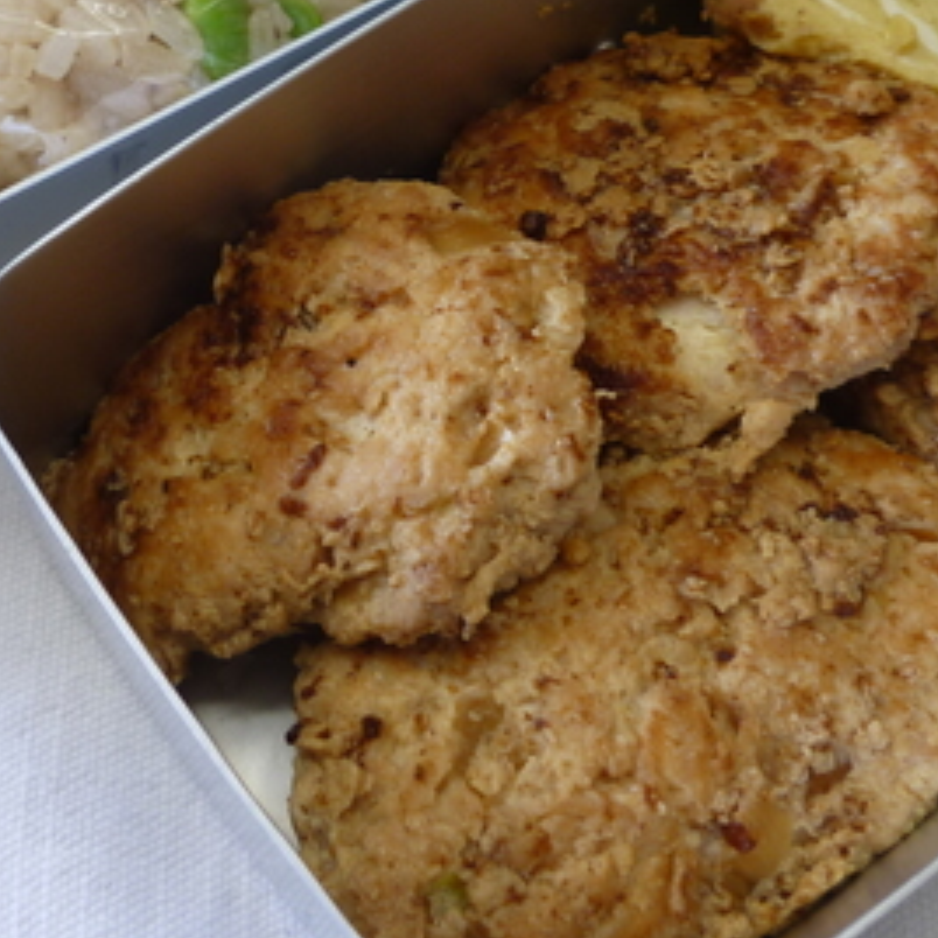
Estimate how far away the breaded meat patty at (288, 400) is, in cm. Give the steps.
Opposite edges: (44, 480), (597, 476)
True span ≈ 6.4 cm
Span in pixels = √((597 − 44)² + (480 − 476)²) = 553 px
Focal length ≈ 1620 px
Distance from the camera = focal length × true span ÷ span in pixels = 1620 × 6.4 ÷ 553 = 18.7 cm
